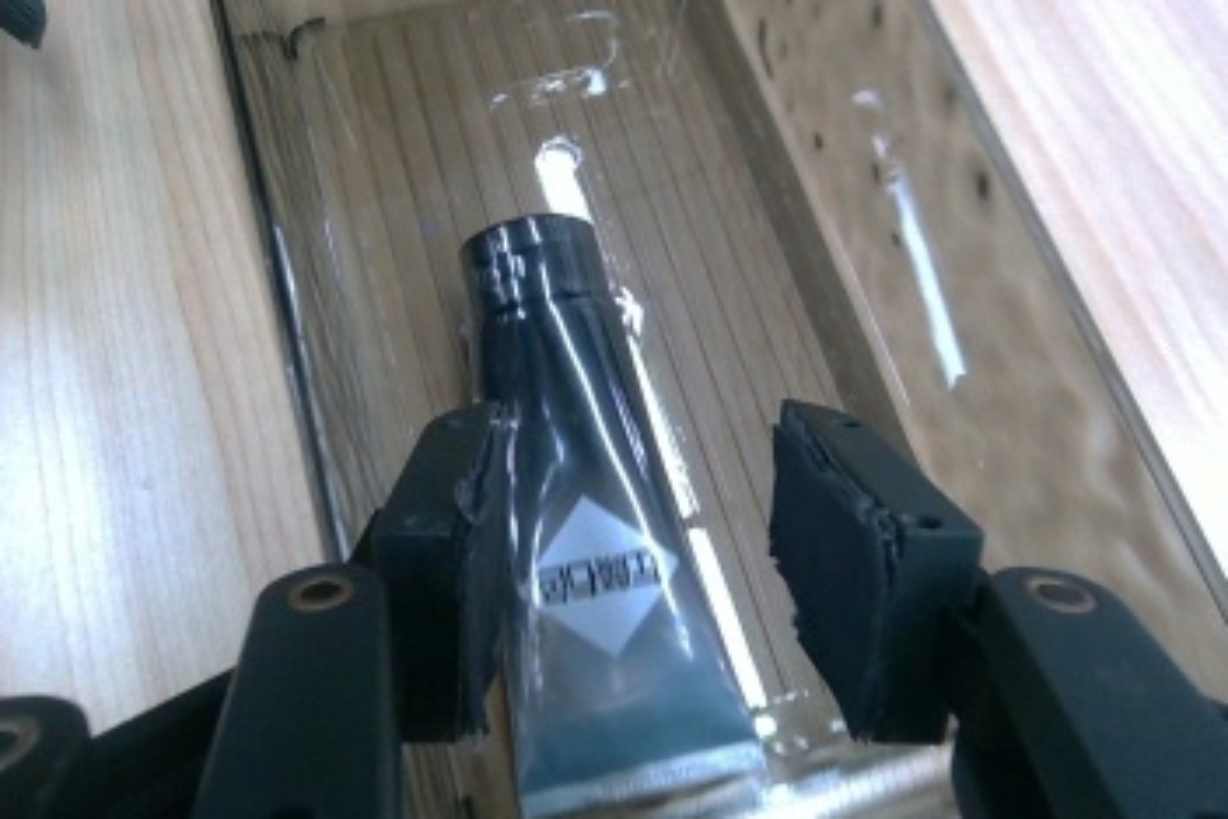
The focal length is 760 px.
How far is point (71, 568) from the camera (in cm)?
20.4
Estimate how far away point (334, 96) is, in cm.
24.4
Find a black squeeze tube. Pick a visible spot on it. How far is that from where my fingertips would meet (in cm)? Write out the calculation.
Where the fingertips would meet: pixel (636, 463), depth ≈ 11.2 cm
Black squeeze tube: pixel (631, 726), depth ≈ 16.2 cm
Forward = object depth − fingertip depth = 16.2 − 11.2 = 5.0 cm
Right of the fingertips ≈ 0.3 cm
Down from the fingertips ≈ 5.9 cm
Straight-line distance = √(forward² + right² + down²) = √(5.0² + 0.3² + 5.9²) = 7.7 cm
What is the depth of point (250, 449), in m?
0.214
